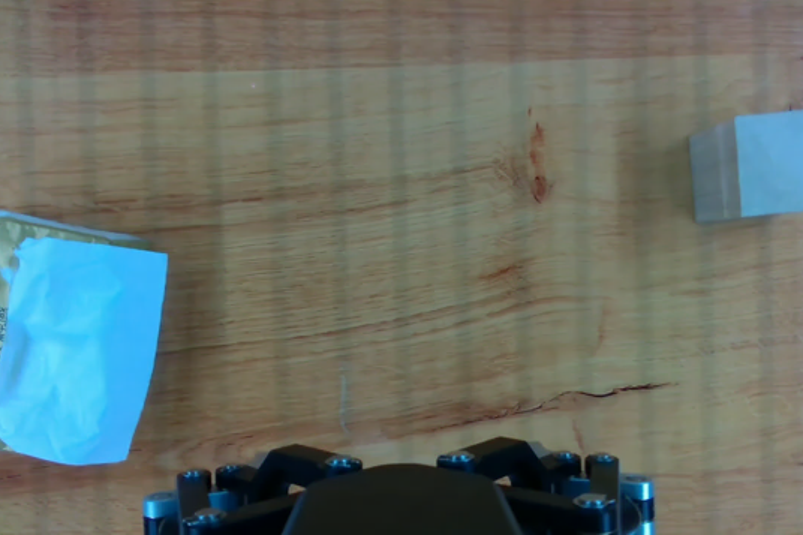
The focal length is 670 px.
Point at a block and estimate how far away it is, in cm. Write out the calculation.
Position in the image: (766, 155)
Opposite edges: (760, 115), (770, 214)
Size in the image = √((770 − 760)² + (214 − 115)²) = 100 px
Actual size ≈ 5.7 cm
Depth = focal length × actual size / size in the image = 670 × 5.7 / 100 = 38.2 cm
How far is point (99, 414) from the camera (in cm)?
39.3
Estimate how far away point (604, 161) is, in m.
0.450
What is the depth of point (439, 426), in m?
0.452
